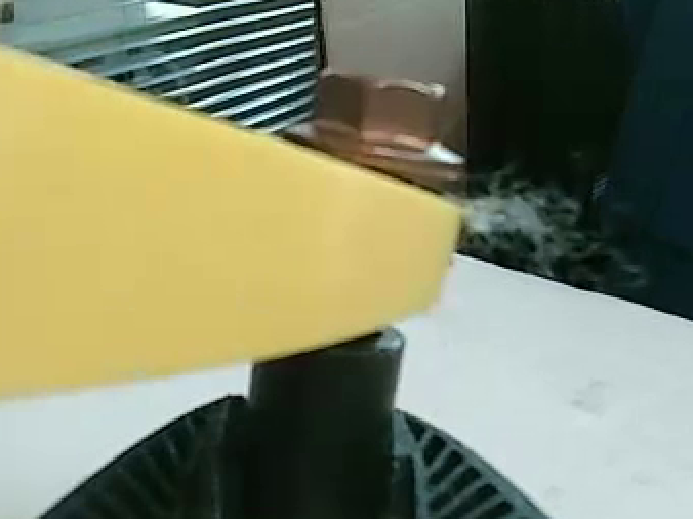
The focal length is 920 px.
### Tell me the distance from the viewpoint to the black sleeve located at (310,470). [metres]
0.121

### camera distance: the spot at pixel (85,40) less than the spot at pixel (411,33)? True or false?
True.

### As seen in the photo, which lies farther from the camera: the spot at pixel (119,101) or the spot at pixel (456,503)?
spot at pixel (456,503)

